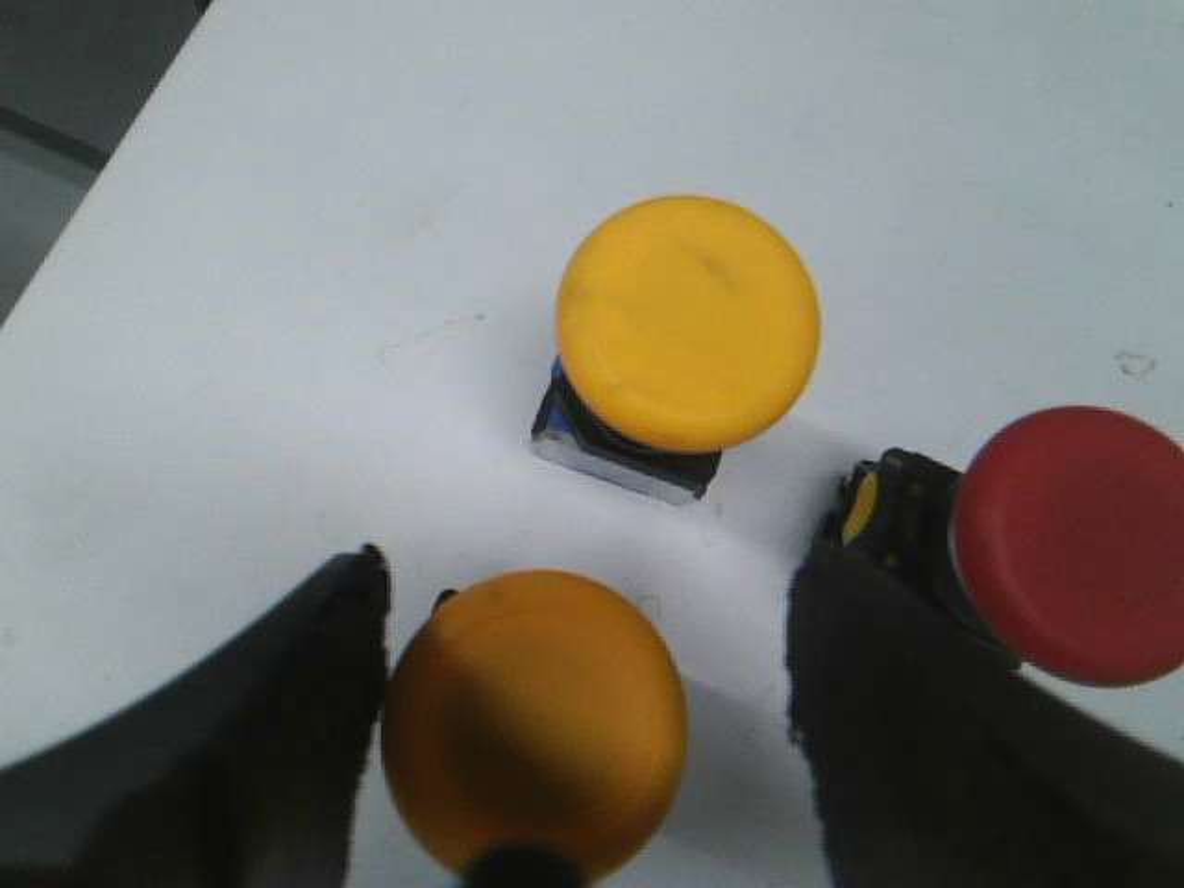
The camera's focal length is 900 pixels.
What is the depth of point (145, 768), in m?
0.07
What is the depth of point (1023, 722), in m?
0.08
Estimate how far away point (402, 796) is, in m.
0.11
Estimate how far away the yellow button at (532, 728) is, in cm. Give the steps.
True size ≈ 3.8 cm
Edge pixels: (382, 728), (689, 728)
Apparent size = 689 - 382 = 307 px
Distance = focal length · true size / apparent size = 900 · 3.8 / 307 = 11.1 cm
